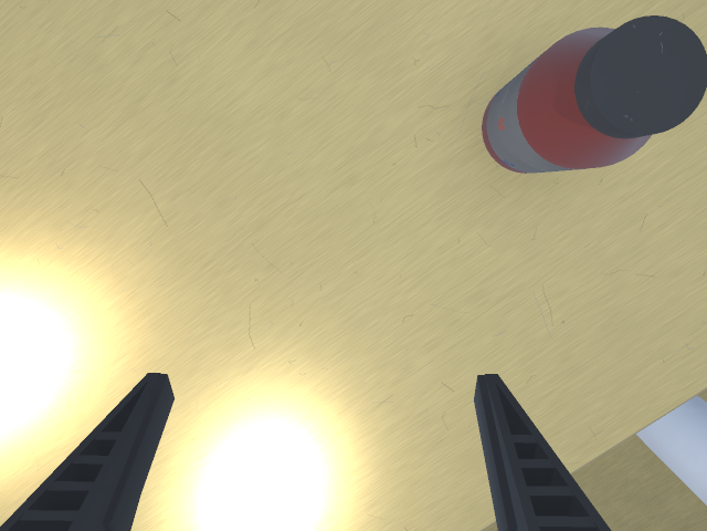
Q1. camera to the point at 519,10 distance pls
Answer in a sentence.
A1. I'd say 27.5 cm.

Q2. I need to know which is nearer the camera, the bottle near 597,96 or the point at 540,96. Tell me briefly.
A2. the bottle near 597,96

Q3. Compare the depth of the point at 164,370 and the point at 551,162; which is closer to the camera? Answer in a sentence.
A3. That's the point at 551,162.

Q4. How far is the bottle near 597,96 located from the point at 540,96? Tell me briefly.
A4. Somewhere around 3.3 cm.

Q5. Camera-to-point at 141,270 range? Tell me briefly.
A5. 30.3 cm or so.

